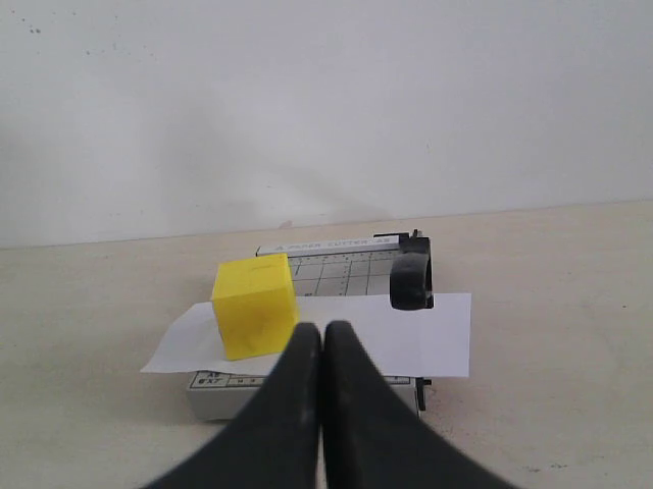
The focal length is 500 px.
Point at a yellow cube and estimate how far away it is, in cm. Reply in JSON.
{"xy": [255, 303], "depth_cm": 39.2}
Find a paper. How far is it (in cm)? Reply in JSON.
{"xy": [413, 343], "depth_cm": 39.1}
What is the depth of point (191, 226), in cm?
76.3
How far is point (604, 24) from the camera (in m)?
0.54
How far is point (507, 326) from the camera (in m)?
0.45
